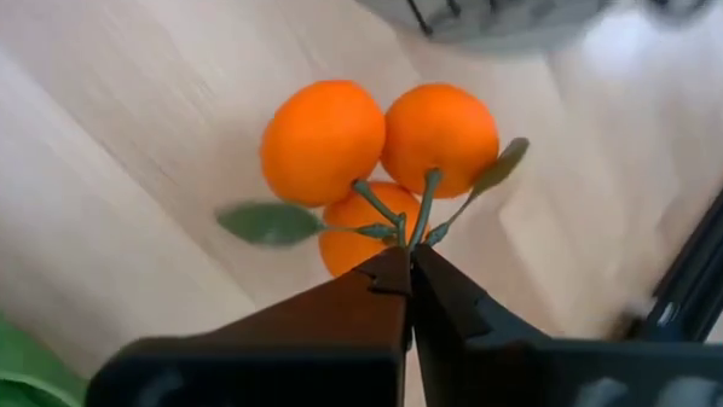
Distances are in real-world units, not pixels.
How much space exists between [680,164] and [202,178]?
1.301 ft

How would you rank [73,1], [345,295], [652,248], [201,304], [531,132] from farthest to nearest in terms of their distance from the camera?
[652,248], [531,132], [201,304], [73,1], [345,295]

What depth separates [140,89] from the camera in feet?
0.506

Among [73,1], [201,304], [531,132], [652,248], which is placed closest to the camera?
[73,1]

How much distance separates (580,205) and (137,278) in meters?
0.285

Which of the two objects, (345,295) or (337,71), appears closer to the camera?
(345,295)

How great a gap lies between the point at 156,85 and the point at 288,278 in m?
0.102

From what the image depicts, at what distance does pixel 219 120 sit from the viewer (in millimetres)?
168

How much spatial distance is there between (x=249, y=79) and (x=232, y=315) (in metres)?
0.107

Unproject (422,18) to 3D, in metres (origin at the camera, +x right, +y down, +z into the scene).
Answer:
(0.033, -0.100, 0.207)

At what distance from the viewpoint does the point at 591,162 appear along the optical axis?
28.5cm

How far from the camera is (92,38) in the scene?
14.6cm

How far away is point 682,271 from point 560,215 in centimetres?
19.4

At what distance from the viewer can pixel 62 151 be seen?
0.145 meters

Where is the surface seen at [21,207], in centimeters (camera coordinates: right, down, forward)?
(-12.3, 0.1, 14.2)

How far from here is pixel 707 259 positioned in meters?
0.376

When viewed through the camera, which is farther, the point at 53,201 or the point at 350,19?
the point at 350,19

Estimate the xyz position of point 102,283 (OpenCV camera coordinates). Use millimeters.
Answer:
(-103, 32, 156)

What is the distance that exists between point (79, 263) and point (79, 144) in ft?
0.151

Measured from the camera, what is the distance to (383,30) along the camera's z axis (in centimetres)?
19.8

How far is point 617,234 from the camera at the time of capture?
31.0 centimetres

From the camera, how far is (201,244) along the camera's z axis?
171 mm

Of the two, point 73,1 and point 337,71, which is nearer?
point 73,1
